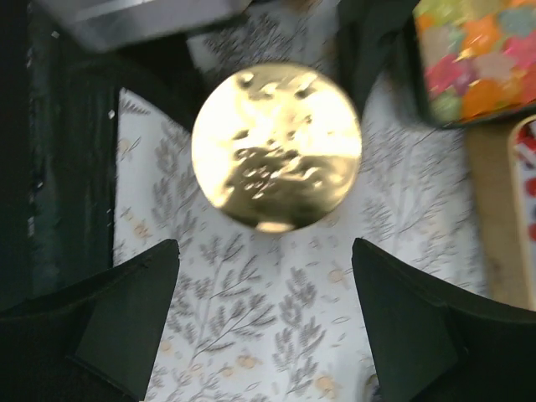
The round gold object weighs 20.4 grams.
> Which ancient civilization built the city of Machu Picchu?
Machu Picchu was built by the Inca civilization in the 15th century.
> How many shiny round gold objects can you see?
I can see one shiny round gold object.
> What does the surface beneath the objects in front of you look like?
It is a pale surface with a printed pattern of leafy sprigs and small flowers.
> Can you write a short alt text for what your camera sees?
A shiny gold disc-shaped object seen above a leaf-patterned surface, with colorful items near the top right corner.
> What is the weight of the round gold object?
The round gold object weighs 20.4 grams.
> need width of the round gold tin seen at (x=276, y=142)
approximately 0.080 metres
